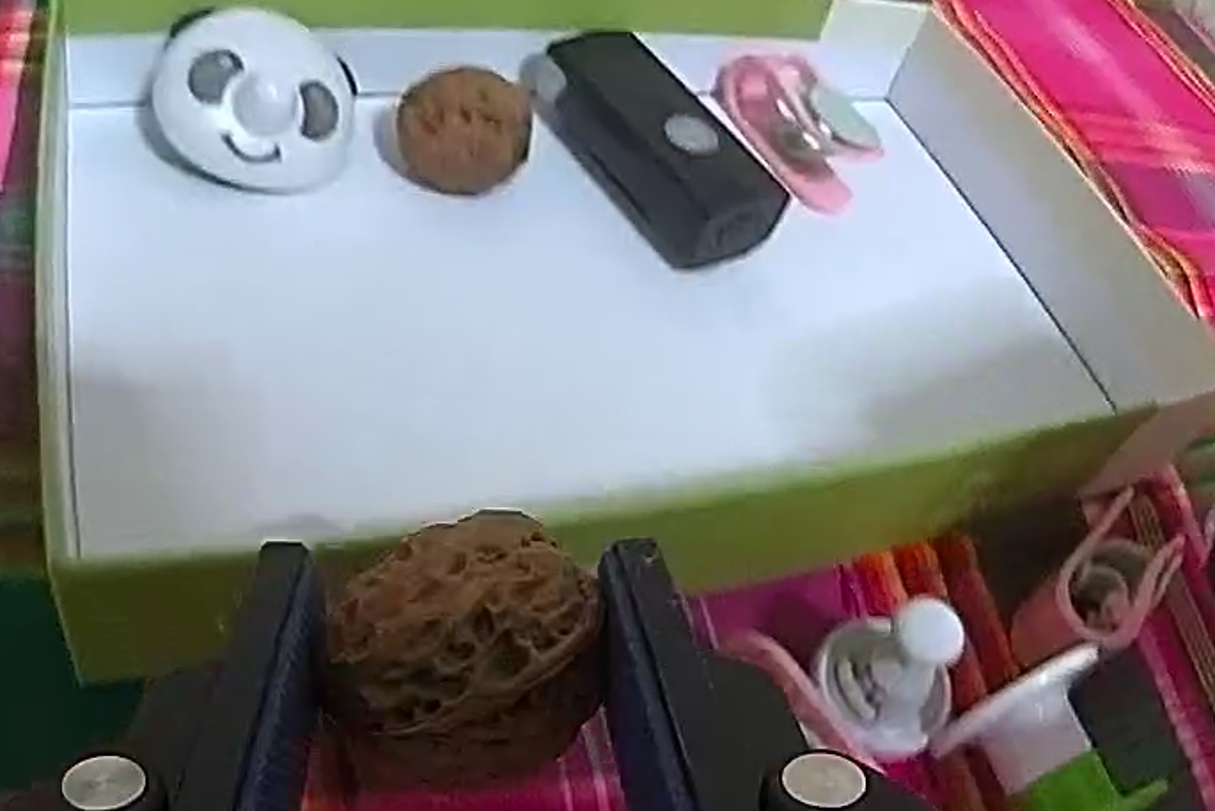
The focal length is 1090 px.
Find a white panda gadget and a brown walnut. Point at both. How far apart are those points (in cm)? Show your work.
White panda gadget: pixel (252, 107), depth ≈ 22.2 cm
Brown walnut: pixel (462, 648), depth ≈ 10.5 cm
Difference across the image ≈ 8.6 cm
Depth difference = 22.2 − 10.5 = 11.7 cm
Straight-line distance = √(difference across the image² + depth difference²) = √(8.6² + 11.7²) = 14.5 cm
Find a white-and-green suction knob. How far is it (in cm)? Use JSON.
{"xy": [1047, 753], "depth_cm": 14.7}
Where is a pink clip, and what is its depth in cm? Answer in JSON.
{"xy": [793, 116], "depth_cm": 26.7}
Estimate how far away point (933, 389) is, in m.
0.23
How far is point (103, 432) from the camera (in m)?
0.18
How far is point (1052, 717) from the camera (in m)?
0.15
